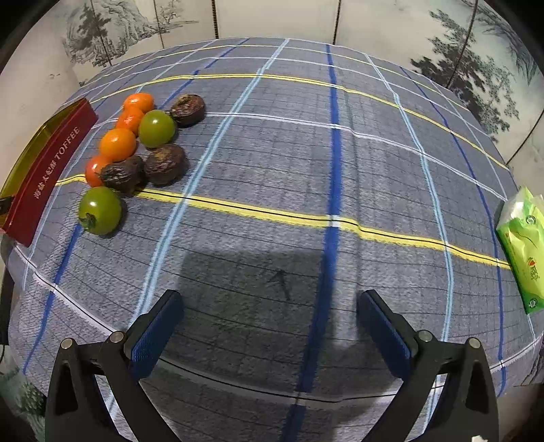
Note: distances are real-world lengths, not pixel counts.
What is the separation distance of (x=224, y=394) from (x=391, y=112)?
0.326 meters

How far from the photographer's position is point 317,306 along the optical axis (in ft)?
0.356

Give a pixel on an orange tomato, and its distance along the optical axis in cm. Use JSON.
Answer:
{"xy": [117, 145], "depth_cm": 14.3}

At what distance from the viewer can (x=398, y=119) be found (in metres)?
0.197

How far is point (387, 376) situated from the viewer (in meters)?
0.085

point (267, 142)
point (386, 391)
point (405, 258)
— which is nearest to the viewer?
point (386, 391)

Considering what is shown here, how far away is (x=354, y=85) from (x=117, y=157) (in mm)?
314

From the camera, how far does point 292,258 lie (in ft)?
0.399

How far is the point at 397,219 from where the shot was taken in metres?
0.132

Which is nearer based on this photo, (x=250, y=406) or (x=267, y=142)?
(x=250, y=406)

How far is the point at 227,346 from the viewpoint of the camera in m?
0.099

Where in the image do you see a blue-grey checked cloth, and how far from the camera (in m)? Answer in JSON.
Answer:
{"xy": [306, 163], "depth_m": 0.155}

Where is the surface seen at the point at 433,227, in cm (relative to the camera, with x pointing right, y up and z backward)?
(13.2, 0.2, -12.9)

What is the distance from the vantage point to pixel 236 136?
0.170m

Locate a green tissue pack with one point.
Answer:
[522,244]

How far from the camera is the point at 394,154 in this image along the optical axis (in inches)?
6.43

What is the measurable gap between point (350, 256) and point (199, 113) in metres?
0.184

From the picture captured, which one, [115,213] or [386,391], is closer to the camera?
[386,391]

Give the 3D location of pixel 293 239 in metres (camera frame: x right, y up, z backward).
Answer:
(0.015, -0.006, -0.127)

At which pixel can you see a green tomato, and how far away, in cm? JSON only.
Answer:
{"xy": [99, 211], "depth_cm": 10.8}

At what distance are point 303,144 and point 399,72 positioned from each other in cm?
43.3
